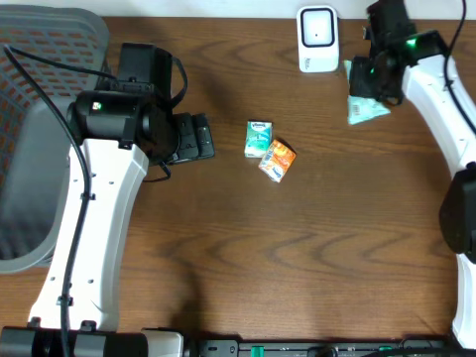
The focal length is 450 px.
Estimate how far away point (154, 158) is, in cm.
59.4
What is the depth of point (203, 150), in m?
0.660
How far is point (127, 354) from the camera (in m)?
0.430
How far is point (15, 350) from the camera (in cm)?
37.9
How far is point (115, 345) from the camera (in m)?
0.402
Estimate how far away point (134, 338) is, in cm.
44.6
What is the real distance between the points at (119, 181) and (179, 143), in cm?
20.6
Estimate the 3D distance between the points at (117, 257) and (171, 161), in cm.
21.9
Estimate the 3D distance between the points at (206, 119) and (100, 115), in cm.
22.6
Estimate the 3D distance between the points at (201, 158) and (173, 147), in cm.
6.1
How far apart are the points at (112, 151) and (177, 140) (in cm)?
17.8
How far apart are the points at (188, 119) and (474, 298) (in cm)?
46.5
